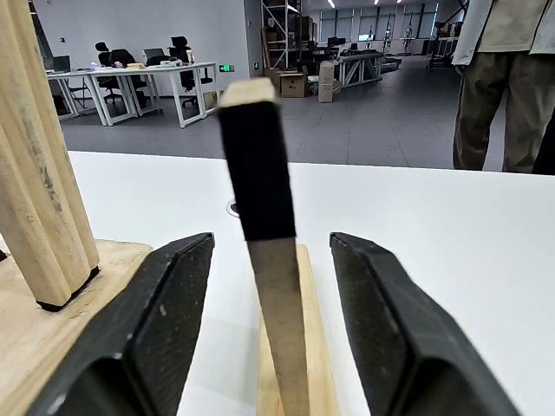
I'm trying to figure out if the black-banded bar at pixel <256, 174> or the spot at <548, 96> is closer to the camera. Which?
The black-banded bar at pixel <256, 174>.
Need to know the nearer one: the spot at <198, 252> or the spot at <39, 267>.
The spot at <198, 252>.
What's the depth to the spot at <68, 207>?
0.143 m.
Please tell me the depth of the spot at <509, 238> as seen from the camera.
0.232 m.
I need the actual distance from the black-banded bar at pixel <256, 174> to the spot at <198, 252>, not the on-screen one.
0.040 m.
